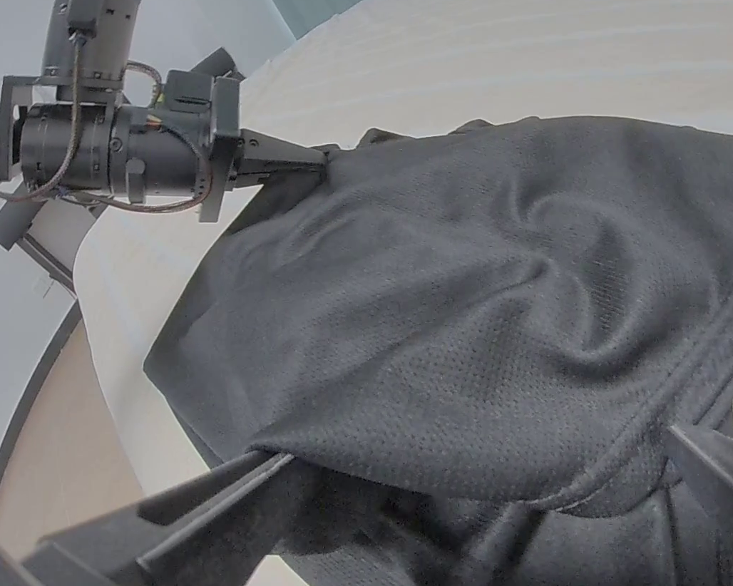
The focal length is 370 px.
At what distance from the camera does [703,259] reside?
8.3 centimetres

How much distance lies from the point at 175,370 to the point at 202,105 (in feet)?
0.532

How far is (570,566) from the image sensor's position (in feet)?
0.248

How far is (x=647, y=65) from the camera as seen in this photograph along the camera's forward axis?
0.170 metres

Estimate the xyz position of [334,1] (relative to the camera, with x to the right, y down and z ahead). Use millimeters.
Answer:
(-294, -1651, 1814)

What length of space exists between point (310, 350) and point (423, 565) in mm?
87

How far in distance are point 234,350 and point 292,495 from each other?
0.115 metres

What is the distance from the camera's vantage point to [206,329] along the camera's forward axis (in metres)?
0.216

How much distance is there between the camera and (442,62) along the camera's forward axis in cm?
33.5

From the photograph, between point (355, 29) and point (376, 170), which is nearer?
point (376, 170)

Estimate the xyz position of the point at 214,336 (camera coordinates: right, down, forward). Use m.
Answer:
(-0.083, 0.024, 0.206)

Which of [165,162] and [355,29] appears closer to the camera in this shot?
[165,162]

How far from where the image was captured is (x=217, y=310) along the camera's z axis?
8.59 inches

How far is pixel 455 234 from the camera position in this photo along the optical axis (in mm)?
141

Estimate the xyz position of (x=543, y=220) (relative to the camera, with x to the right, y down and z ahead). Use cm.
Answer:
(6.3, -2.6, 12.1)

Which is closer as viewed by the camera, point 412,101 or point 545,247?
point 545,247

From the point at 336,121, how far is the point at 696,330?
37.1 centimetres

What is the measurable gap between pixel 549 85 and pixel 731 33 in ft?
0.514

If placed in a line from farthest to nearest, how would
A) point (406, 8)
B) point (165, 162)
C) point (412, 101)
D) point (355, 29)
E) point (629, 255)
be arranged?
point (355, 29) → point (406, 8) → point (412, 101) → point (165, 162) → point (629, 255)

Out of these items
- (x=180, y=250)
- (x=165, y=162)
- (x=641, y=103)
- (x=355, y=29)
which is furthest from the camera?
(x=355, y=29)

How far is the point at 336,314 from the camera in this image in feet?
0.499

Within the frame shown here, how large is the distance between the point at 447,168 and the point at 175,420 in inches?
8.15

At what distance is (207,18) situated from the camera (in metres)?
1.868
